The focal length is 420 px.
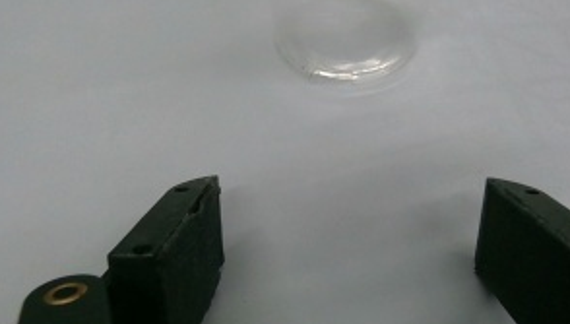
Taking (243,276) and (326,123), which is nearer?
(243,276)

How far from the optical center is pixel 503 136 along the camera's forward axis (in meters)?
0.133

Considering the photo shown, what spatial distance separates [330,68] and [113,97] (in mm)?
76

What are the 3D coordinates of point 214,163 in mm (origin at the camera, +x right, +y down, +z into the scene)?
(-22, 1, 134)

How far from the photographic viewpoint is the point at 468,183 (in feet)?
0.410

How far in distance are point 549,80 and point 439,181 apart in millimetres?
60

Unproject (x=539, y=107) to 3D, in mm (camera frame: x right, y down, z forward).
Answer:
(86, -18, 138)

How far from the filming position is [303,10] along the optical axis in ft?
0.539

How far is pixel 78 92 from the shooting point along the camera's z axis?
0.153 m

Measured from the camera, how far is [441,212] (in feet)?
0.396

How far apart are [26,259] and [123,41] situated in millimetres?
86

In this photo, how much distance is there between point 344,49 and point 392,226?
0.068 meters

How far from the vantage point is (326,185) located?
0.420 ft

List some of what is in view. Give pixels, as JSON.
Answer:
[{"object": "clear cup", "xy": [344, 35]}]

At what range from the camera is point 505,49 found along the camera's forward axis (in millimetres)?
152

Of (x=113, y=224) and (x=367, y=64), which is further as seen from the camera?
(x=367, y=64)

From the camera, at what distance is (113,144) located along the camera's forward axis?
0.460 ft
